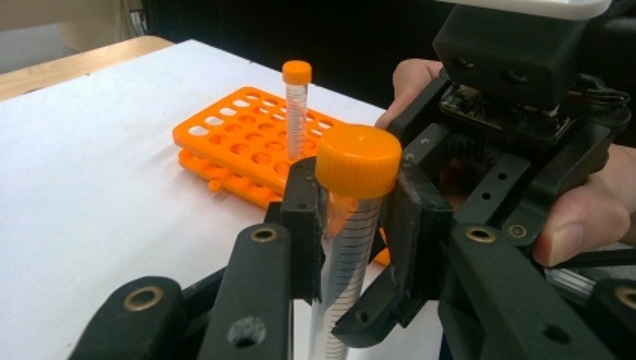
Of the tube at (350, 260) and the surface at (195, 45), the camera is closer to the tube at (350, 260).
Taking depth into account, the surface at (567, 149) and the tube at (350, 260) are 3.4 inches apart.
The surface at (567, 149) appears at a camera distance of 4.4 inches.
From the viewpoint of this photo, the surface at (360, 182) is 3.2 inches away.
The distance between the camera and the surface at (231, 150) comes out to 11.2 inches.
